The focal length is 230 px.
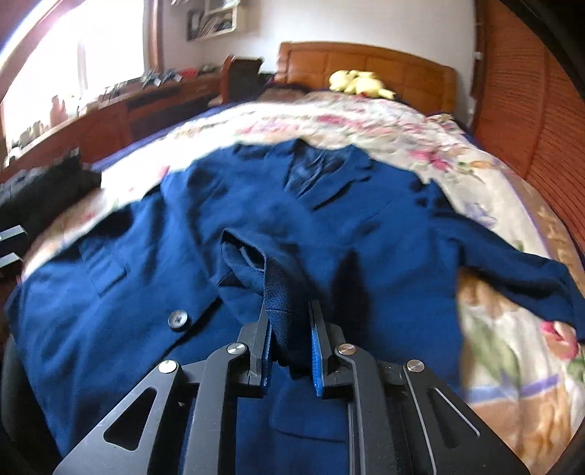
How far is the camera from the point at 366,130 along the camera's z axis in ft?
2.208

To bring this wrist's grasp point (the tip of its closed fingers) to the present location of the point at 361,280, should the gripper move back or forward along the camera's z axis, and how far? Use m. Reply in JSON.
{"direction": "forward", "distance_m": 0.067}

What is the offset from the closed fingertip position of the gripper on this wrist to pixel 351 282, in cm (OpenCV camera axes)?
(5.3, -1.2, 6.6)

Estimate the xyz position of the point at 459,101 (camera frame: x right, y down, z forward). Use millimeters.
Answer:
(1156, -1039, 970)

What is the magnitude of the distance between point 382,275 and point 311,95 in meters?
1.403

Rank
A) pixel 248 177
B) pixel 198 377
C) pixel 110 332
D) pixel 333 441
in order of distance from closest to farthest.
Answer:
pixel 198 377, pixel 333 441, pixel 110 332, pixel 248 177

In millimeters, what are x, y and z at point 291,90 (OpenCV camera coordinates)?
(15, -1075, 1244)

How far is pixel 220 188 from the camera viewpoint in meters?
0.327

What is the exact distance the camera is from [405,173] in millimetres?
341

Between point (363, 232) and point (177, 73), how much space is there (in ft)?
6.004

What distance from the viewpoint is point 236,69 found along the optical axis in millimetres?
958

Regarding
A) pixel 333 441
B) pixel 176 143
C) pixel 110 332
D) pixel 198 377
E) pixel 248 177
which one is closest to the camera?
pixel 198 377

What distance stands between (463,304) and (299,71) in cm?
177.9

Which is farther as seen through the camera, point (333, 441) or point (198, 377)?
point (333, 441)

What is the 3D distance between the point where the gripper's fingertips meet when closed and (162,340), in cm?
10.0

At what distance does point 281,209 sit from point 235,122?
2.174 ft

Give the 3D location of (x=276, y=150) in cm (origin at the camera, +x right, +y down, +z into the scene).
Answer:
(-2.8, -21.8, 45.1)

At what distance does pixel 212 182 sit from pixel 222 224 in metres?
0.119

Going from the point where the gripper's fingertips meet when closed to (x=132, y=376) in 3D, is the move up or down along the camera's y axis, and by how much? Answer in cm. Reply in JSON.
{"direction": "down", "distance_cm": 5.2}

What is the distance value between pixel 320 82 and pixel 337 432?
1789 millimetres

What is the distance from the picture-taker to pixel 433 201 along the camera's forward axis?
10.07 inches

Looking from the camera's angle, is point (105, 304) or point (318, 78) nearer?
point (105, 304)

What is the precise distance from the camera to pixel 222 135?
24.18 inches

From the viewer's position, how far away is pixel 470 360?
0.443ft

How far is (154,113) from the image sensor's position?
1022 millimetres

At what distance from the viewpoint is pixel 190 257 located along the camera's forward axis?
0.212m
